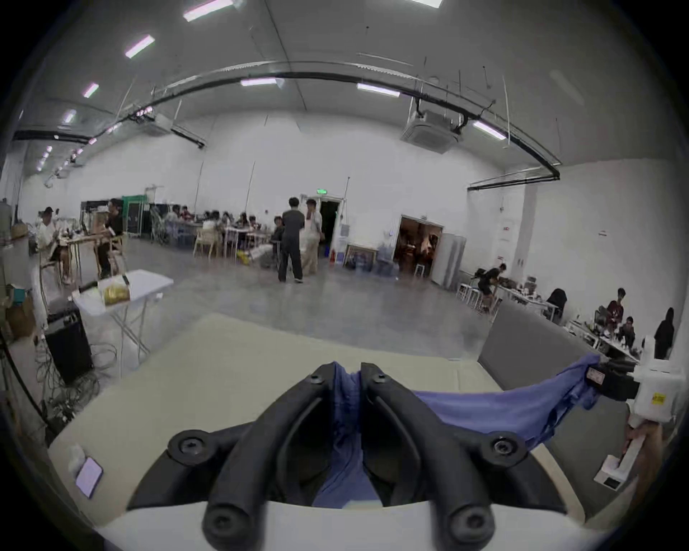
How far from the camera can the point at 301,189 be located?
6394mm

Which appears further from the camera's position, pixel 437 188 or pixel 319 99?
pixel 437 188

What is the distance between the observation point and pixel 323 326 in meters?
2.550

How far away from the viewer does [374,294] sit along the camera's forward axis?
4.305m

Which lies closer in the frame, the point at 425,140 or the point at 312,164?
the point at 425,140

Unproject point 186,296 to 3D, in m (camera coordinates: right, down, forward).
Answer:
(-2.209, 0.287, 2.294)

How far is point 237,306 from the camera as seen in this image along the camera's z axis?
2.504 m

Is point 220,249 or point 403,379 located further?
point 220,249

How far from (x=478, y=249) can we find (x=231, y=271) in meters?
8.073

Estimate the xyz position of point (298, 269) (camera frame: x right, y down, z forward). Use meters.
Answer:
(-0.920, -0.141, 3.993)

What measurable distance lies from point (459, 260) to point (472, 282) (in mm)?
875

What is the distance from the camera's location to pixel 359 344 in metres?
2.308

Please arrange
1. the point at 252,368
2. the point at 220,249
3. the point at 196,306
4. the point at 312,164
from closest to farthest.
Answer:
the point at 252,368
the point at 196,306
the point at 220,249
the point at 312,164

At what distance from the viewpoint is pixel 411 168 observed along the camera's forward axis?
20.227 feet

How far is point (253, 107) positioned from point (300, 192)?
4116 mm

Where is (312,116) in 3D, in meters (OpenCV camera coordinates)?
(-1.163, -5.648, 5.719)

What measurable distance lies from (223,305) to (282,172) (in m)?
5.545

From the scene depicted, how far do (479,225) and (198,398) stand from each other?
28.226 ft

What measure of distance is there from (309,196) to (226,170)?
3.469 m

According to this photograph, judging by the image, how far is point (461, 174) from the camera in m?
6.126

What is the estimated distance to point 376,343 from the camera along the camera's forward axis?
238.1 centimetres

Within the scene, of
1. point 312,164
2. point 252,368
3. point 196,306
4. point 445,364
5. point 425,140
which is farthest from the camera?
point 312,164

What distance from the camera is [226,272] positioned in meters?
3.667
